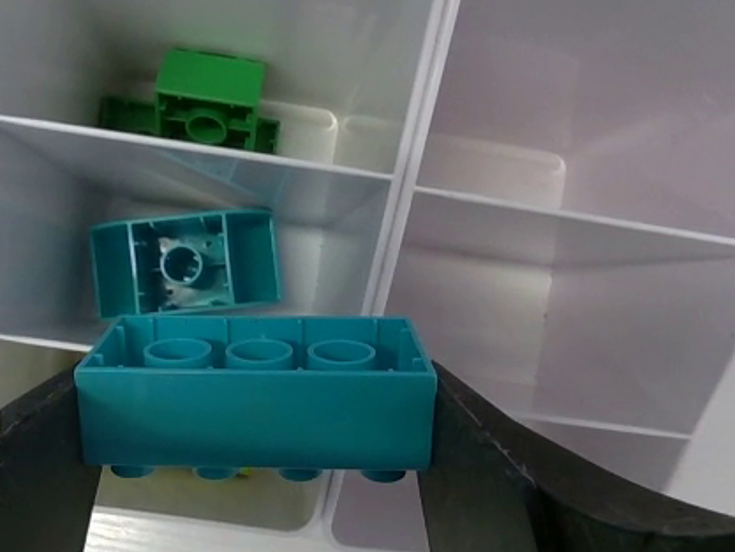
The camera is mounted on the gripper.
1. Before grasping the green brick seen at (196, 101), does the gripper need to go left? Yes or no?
yes
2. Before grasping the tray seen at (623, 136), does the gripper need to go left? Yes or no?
no
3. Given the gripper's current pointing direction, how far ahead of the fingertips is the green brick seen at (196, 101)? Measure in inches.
4.0 inches
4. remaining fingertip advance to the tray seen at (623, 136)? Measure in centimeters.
10.6 centimeters
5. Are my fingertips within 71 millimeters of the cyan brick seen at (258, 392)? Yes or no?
yes
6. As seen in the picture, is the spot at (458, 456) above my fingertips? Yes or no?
no
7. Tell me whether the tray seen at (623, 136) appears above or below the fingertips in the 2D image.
above
